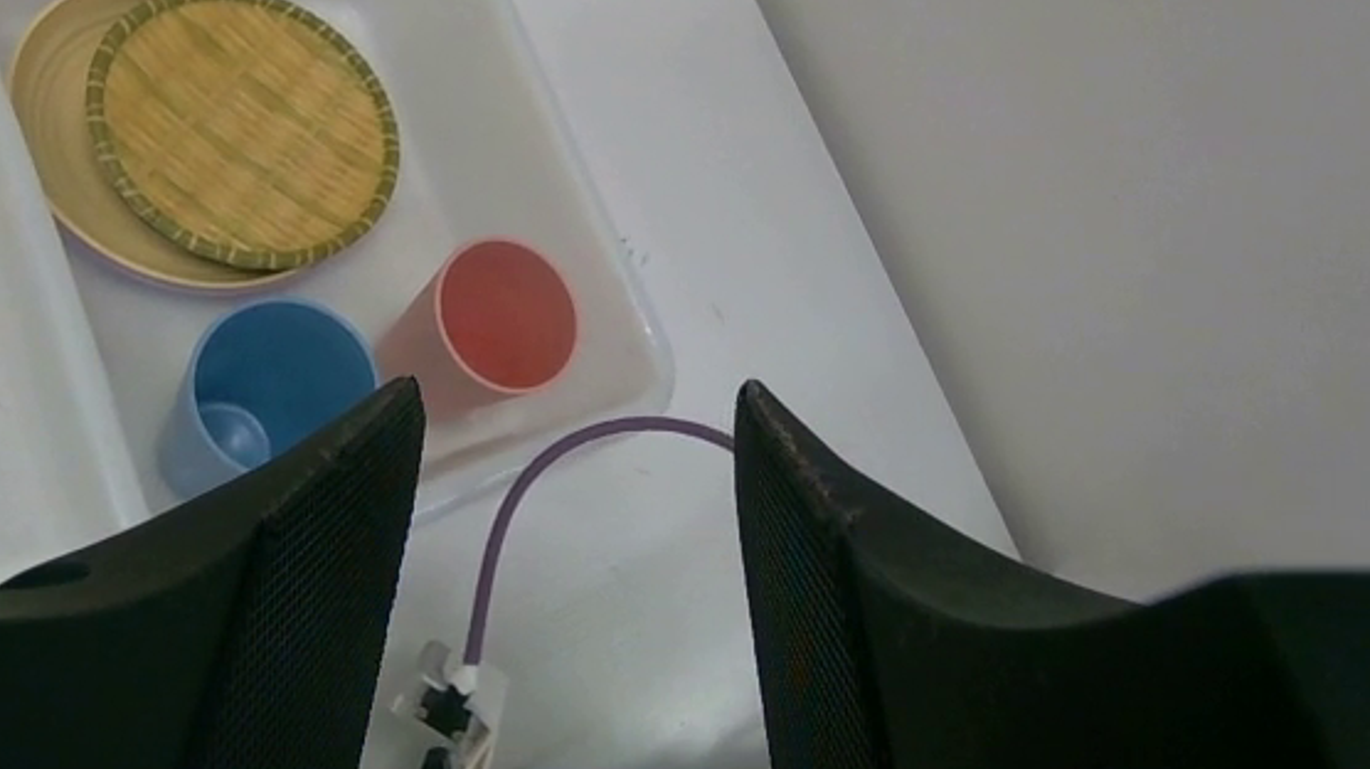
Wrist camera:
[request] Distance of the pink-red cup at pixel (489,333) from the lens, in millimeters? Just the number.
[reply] 543
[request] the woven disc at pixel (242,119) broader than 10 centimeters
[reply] yes
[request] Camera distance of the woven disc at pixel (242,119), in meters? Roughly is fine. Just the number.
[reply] 0.57
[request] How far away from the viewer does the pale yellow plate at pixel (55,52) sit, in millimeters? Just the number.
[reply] 520
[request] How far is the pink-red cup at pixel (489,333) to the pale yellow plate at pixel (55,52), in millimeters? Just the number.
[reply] 280
